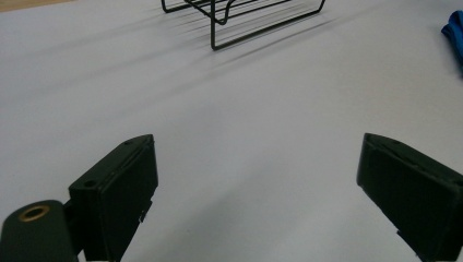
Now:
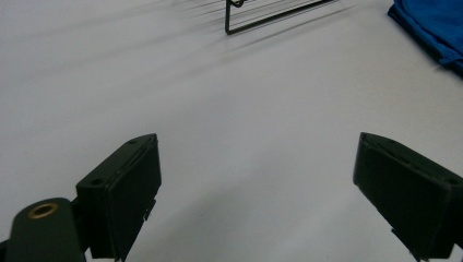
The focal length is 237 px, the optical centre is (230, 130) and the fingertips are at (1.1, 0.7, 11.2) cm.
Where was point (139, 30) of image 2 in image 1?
[127, 48]
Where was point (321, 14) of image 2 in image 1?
[304, 28]
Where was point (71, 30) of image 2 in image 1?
[61, 50]
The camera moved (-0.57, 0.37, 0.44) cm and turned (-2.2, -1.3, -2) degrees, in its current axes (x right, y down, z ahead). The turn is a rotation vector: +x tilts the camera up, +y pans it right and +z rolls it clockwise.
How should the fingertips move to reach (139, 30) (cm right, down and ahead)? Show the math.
Same point in image 1: (127, 48)
Lens distortion: small
Corrected for the turn = (127, 48) rotated by (2.2, 1.3, 2) degrees = (135, 35)
Shift in y = 35 - 30 = 5 px, too small to triangulate
Depth by eye: about 24.1 cm
Right of the camera: about -9.4 cm
Down from the camera: about -10.3 cm
Offset = (right, down, depth) - fingertips = (-9.4, -10.3, 24.1) - (1.1, 0.7, 11.2) = (-10.5, -11.0, 12.9) cm
Between the fingers? no
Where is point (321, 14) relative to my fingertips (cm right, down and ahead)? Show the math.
Same point in image 1: (304, 28)
Lens distortion: small
Corrected for the turn = (304, 28) rotated by (2.2, 1.3, 2) degrees = (315, 19)
Shift in x = 315 - 321 = -6 px, too small to triangulate
Depth by eye: about 29.5 cm
Right of the camera: about 11.4 cm
Down from the camera: about -14.6 cm
Offset = (right, down, depth) - fingertips = (11.4, -14.6, 29.5) - (1.1, 0.7, 11.2) = (10.3, -15.3, 18.3) cm
Between the fingers? no
